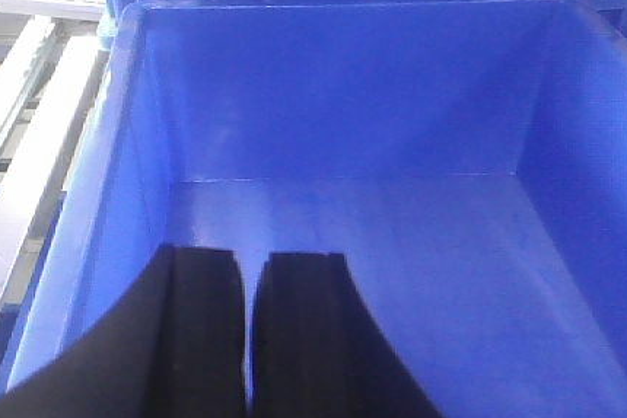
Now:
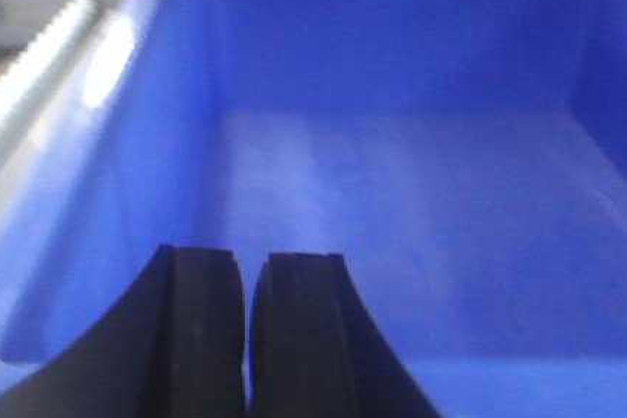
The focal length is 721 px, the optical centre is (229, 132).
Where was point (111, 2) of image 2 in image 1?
[72, 22]
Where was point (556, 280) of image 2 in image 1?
[490, 379]
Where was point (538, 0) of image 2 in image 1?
[486, 78]
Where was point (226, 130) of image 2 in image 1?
[186, 199]
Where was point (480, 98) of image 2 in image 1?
[430, 163]
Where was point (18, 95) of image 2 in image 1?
out of view
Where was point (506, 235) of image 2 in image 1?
[448, 326]
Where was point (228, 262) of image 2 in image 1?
on the gripper
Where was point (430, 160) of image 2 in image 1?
[381, 236]
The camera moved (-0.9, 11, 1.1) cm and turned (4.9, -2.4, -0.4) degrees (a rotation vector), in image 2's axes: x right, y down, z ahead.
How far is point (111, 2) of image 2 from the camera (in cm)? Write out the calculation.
In image 1: (72, 22)
Lens distortion: small
With the camera's turn undone = (72, 22) rotated by (-4.9, 2.4, 0.4) degrees = (105, 84)
Shift in y = 84 − 2 = 82 px
Pixels from centre = 84 − 132 = -48 px
Depth = (focal length × move down − pixels from centre × move ahead) ÷ shift = (721 × 11 − (-48) × 1.1) ÷ 82 = (7931 − (-52.8)) ÷ 82 = 7983.8 ÷ 82 = 97.4 cm
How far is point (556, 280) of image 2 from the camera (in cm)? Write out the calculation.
In image 1: (490, 379)
Lens distortion: small
With the camera's turn undone = (490, 379) rotated by (-4.9, 2.4, 0.4) degrees = (532, 457)
Shift in y = 457 − 280 = 177 px
Pixels from centre = 457 − 132 = 325 px
Depth = (focal length × move down − pixels from centre × move ahead) ÷ shift = (721 × 11 − 325 × 1.1) ÷ 177 = (7931 − 357.5) ÷ 177 = 7573.5 ÷ 177 = 42.8 cm
